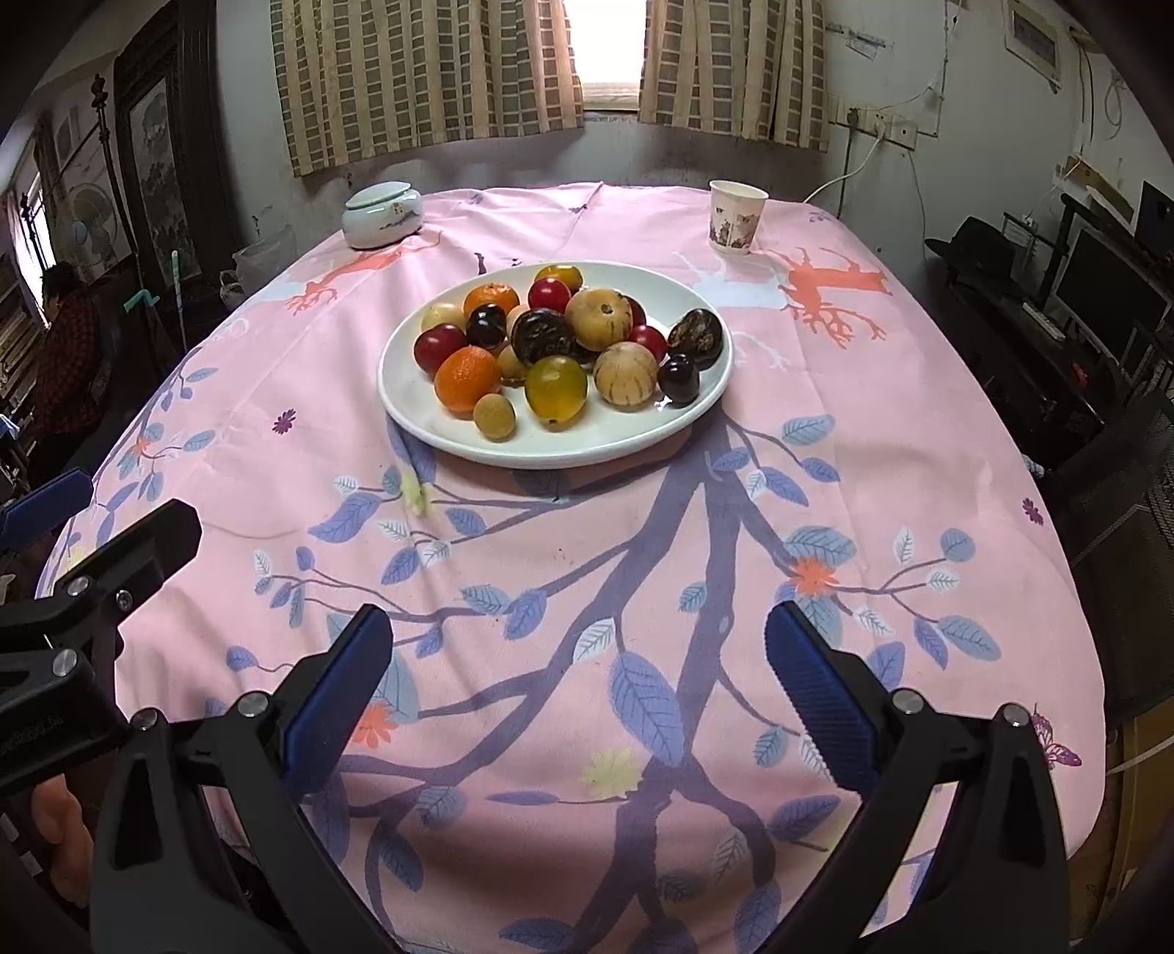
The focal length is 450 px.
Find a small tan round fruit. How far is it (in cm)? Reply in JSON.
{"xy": [625, 369], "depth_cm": 27.1}
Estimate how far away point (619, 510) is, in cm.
24.8
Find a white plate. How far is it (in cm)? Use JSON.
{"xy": [670, 299], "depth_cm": 35.6}
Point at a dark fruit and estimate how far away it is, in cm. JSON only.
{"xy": [679, 379], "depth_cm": 27.2}
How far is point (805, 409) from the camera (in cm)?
28.6
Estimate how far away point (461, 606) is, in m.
0.210
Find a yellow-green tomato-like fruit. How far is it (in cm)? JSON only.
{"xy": [556, 382], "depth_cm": 26.8}
